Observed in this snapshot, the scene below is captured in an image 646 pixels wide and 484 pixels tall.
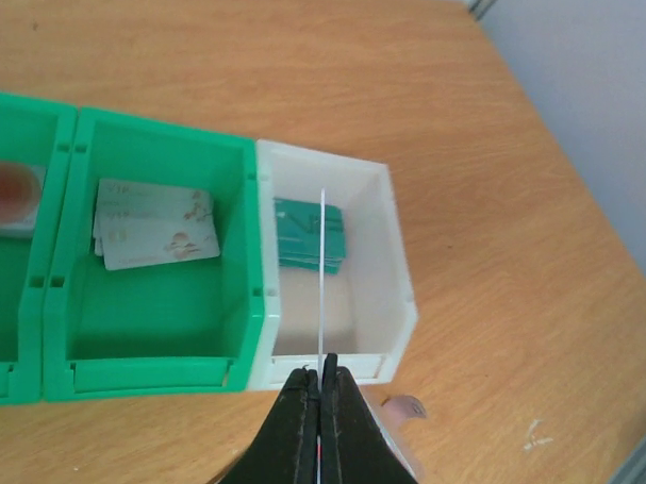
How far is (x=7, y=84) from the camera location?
33.7cm

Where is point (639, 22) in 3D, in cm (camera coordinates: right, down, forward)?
(45.6, -31.6, 60.5)

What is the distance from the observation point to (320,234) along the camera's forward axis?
1.140 feet

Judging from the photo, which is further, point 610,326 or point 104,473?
point 610,326

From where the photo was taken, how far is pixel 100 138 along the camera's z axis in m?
0.286

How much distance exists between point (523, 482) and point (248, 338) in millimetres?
310

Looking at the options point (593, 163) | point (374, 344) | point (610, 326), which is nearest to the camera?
point (374, 344)

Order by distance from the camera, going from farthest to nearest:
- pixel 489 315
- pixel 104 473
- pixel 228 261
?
pixel 489 315, pixel 228 261, pixel 104 473

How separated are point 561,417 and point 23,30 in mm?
644

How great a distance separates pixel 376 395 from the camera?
361 mm

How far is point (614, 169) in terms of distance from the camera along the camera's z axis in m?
0.661

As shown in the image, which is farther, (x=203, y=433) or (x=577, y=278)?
(x=577, y=278)

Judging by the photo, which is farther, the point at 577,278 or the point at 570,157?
the point at 570,157

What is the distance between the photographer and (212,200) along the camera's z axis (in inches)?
14.05

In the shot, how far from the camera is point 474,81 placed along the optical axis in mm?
653

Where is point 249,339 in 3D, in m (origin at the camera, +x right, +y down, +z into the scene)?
(-0.047, 0.063, 0.267)

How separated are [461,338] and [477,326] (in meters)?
0.029

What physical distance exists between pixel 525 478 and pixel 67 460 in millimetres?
384

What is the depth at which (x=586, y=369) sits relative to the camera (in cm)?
48.8

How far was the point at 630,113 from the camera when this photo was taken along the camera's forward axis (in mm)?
632

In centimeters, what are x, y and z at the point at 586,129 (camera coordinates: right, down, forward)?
(43.1, -18.4, 68.1)

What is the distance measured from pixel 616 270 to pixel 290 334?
20.42 inches

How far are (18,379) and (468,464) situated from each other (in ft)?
1.160
